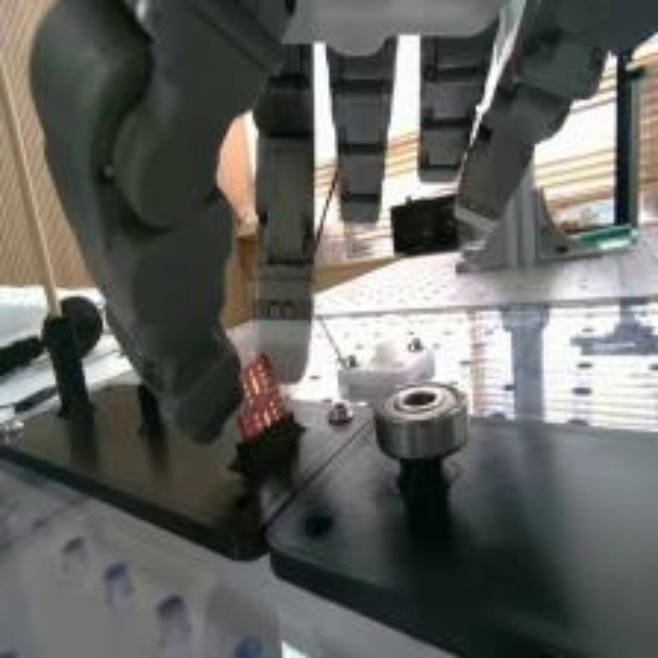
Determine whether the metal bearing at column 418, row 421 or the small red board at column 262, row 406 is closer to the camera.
metal bearing

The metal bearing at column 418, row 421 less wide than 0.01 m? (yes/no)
No.

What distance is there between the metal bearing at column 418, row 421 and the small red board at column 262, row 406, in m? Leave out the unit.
0.063

